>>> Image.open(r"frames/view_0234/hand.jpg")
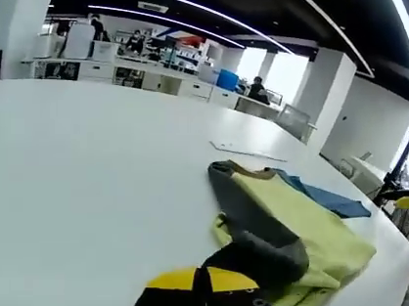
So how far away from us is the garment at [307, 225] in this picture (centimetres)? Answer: 33.9
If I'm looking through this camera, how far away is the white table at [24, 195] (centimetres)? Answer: 18.7
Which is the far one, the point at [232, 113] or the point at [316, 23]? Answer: point at [316, 23]
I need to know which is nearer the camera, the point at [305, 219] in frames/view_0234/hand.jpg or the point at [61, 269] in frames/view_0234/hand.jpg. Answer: point at [61, 269] in frames/view_0234/hand.jpg
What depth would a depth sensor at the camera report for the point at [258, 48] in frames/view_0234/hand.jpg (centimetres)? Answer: 605.0
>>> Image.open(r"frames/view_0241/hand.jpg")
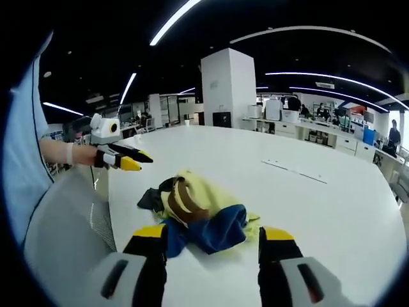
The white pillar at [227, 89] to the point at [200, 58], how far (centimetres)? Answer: 151.8
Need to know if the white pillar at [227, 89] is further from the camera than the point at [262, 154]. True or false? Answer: true
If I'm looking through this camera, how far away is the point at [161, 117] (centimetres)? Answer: 569.0
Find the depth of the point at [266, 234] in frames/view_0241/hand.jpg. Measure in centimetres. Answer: 8.4
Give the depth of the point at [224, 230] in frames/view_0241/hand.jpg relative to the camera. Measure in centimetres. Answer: 18.5
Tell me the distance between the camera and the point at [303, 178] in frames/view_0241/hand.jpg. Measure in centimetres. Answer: 37.8
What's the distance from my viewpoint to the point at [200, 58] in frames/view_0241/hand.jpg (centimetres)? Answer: 294.9
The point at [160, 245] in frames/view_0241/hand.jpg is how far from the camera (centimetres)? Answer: 7.5
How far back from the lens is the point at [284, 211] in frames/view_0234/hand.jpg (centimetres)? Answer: 35.4
